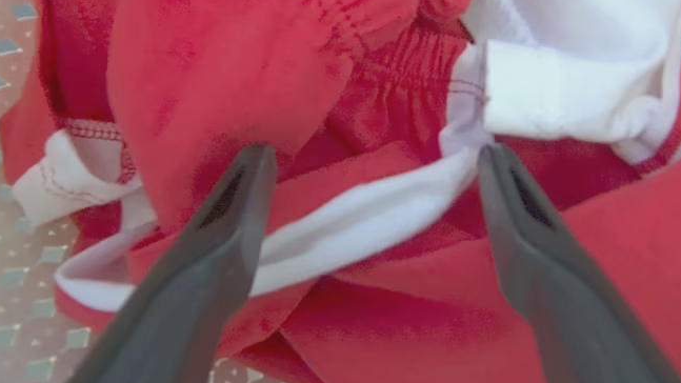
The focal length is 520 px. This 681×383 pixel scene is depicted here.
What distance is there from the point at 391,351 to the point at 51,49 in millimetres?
116

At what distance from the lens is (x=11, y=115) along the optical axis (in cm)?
14.1

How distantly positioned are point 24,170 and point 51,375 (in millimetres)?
52

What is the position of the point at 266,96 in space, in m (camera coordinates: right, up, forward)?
(-0.015, 0.019, 0.103)

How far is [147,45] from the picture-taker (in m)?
0.104

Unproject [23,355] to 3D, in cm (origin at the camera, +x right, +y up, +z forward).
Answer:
(-7.8, -4.0, 13.3)

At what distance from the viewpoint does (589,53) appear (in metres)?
0.116

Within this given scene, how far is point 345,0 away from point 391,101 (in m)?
0.033

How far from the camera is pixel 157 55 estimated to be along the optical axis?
0.342ft

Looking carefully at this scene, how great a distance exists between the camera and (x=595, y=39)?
0.115 metres

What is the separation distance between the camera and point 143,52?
0.104 meters

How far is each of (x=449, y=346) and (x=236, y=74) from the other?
0.076 metres

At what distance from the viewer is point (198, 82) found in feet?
0.340

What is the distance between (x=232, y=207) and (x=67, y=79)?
77 mm

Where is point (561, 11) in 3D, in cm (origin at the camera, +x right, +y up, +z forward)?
(5.4, 4.4, 11.8)

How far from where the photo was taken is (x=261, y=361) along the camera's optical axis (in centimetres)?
15.6

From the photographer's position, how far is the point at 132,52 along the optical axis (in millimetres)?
104
